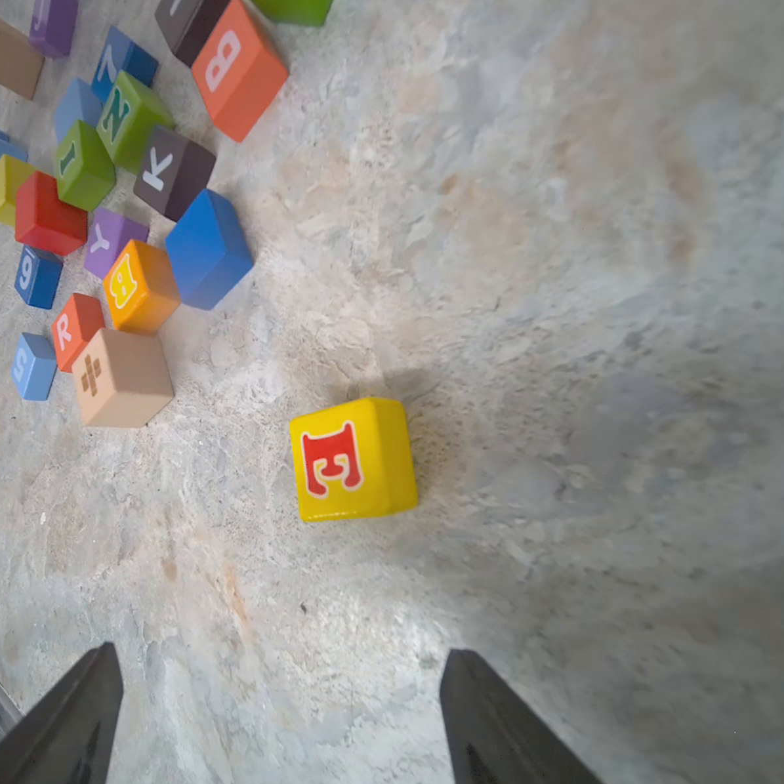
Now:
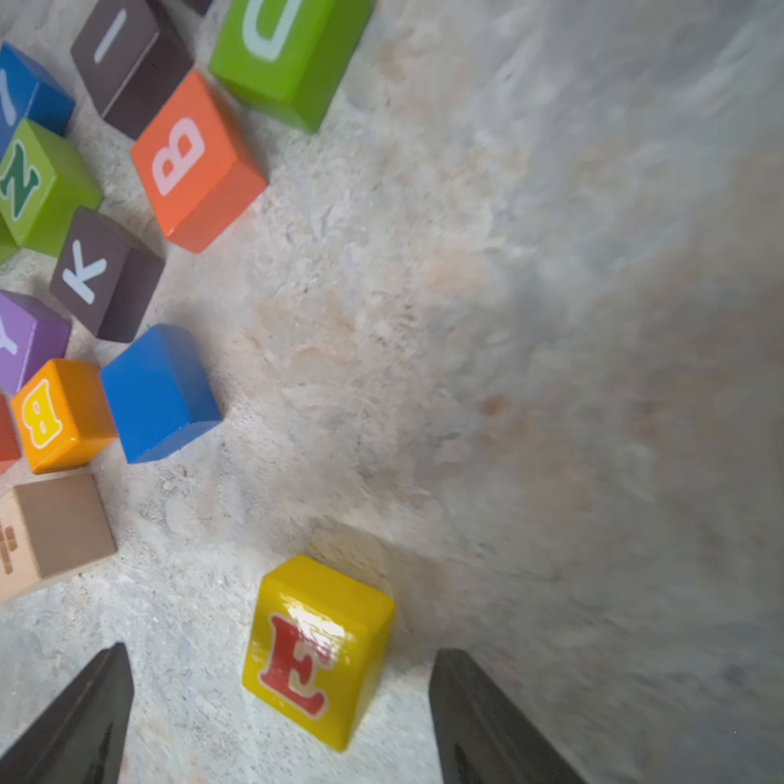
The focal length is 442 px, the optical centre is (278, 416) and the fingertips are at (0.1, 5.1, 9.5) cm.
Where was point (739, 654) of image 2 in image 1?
[637, 321]
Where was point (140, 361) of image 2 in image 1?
[192, 219]
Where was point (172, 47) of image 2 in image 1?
out of view
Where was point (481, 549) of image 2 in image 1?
[441, 302]
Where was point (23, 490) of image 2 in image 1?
[107, 332]
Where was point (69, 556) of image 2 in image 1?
[137, 385]
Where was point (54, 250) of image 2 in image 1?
[139, 169]
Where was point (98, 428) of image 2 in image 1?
[163, 290]
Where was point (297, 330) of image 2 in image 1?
[308, 176]
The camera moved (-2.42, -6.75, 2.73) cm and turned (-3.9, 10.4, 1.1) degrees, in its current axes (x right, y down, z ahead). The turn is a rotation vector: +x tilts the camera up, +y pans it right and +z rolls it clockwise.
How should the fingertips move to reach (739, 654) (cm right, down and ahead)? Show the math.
Match in image 1: (637, 321)
Lens distortion: small
With the camera's turn undone = (637, 321) rotated by (3.9, -10.4, -1.1) degrees = (522, 296)
Shift in y = 296 - 654 = -358 px
Pixels from centre = 296 - 416 = -120 px
Depth = (focal length * move down - pixels from centre * move ahead) / shift = (442 * (-6.75) - (-120) * 2.73) / (-358) = (-2983.5 - (-327.6)) / (-358) = -2655.9 / (-358) = 7.4 cm
Right of the camera: about 7.8 cm
Down from the camera: about 3.7 cm
From the fingertips = (right, down, depth) - fingertips = (7.8, 3.7, 7.4) - (0.1, 5.1, 9.5) = (7.7, -1.4, -2.1) cm
Between the fingers? no
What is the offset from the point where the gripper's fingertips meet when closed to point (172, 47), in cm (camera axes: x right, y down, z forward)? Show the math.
Match in image 1: out of view, so can't triangulate
Depth by eye: about 13.1 cm
Right of the camera: about -3.1 cm
Down from the camera: about -10.2 cm
From the fingertips = (right, down, depth) - fingertips = (-3.1, -10.2, 13.1) - (0.1, 5.1, 9.5) = (-3.2, -15.3, 3.6) cm
Between the fingers? no
